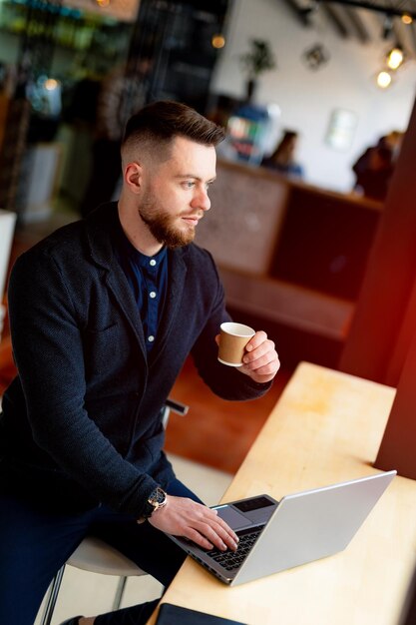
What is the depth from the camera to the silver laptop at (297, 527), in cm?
124.7
